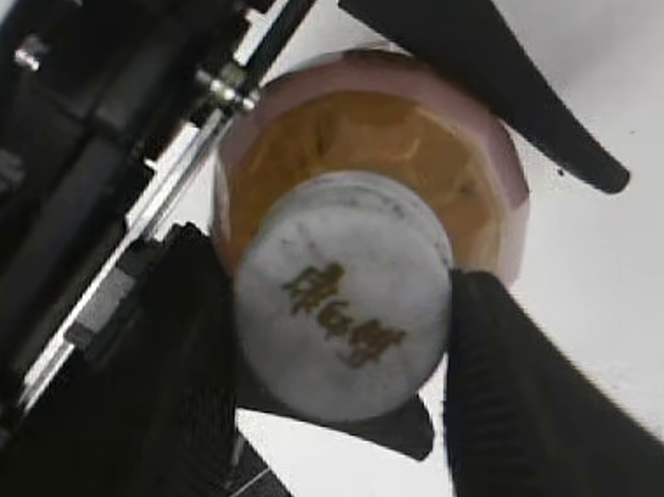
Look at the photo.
What gripper opening do I need for the grey-white cap (metres)? Answer in a sentence.

The true width of the grey-white cap is 0.027 meters.

